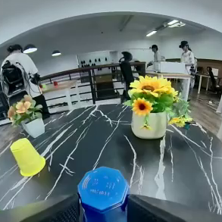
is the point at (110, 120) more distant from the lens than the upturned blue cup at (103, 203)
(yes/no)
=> Yes.
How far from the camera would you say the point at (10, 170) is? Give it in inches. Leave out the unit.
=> 8.9
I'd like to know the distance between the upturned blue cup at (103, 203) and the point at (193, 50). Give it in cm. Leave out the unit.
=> 639.9
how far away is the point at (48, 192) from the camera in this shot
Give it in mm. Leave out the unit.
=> 173
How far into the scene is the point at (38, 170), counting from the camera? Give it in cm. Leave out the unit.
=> 22.6
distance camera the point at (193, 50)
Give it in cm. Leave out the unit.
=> 446.5
